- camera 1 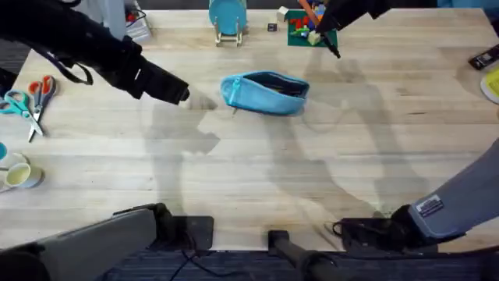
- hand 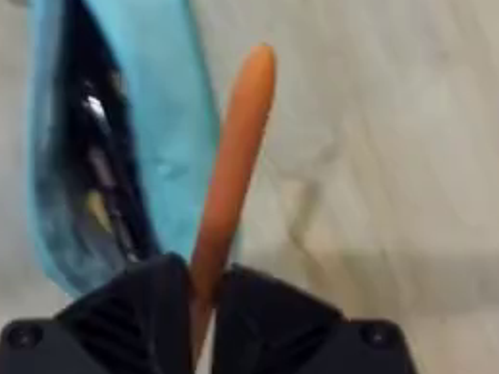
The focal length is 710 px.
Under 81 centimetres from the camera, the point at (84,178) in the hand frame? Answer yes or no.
yes
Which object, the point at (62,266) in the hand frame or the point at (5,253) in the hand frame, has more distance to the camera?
point at (5,253) in the hand frame
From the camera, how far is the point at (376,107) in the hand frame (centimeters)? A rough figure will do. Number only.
42
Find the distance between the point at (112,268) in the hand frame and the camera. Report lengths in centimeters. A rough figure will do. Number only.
37
